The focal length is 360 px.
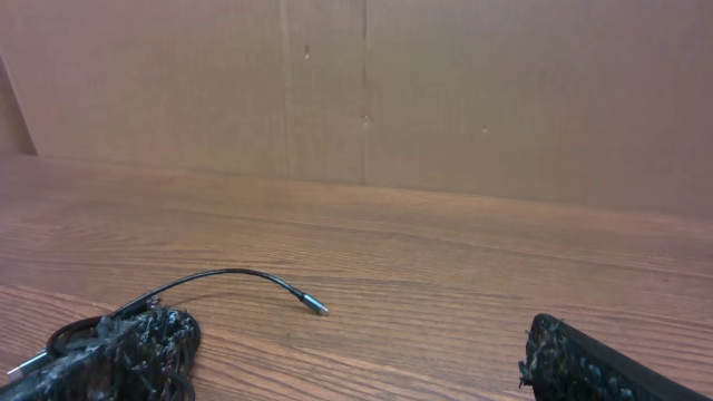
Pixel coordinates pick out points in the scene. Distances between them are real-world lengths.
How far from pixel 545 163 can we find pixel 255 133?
505 mm

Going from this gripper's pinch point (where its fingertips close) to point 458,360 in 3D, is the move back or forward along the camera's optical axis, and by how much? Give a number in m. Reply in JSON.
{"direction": "forward", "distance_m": 0.214}

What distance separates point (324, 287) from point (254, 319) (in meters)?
0.081

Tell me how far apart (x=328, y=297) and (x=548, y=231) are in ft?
1.063

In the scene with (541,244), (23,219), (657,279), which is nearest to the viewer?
(657,279)

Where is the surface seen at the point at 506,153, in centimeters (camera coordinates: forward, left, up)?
(57.4, -24.3, 7.2)

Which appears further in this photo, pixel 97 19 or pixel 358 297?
pixel 97 19

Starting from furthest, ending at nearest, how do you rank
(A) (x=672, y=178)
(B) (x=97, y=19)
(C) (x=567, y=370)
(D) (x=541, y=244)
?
(B) (x=97, y=19), (A) (x=672, y=178), (D) (x=541, y=244), (C) (x=567, y=370)

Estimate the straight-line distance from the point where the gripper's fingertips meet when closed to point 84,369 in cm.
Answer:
5.7

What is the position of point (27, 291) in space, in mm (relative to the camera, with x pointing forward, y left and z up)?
(404, 368, -105)

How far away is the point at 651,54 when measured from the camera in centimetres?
47.5

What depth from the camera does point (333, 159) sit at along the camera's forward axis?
2.174 feet

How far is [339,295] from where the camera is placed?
0.387m

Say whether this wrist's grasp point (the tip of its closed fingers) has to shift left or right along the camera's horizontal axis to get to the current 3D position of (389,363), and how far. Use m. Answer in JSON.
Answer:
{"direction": "right", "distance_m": 0.031}

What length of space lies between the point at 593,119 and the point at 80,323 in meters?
0.667

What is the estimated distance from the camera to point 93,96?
2.474 ft

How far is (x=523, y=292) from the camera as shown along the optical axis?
38.6 cm

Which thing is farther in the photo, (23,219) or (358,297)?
(23,219)

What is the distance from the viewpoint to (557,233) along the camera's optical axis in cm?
49.2

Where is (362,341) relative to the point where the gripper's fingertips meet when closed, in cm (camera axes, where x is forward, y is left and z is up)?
(23.5, -0.8, -9.6)

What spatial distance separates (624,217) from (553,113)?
18.6 cm

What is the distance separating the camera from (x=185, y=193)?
2.126 ft

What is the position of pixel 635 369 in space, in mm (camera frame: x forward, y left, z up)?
(64, -50, -30)

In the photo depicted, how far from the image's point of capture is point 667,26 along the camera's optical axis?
459 millimetres

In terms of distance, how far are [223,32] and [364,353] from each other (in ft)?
1.890

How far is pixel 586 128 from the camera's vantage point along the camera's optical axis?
1.736ft

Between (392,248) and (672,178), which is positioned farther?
(672,178)
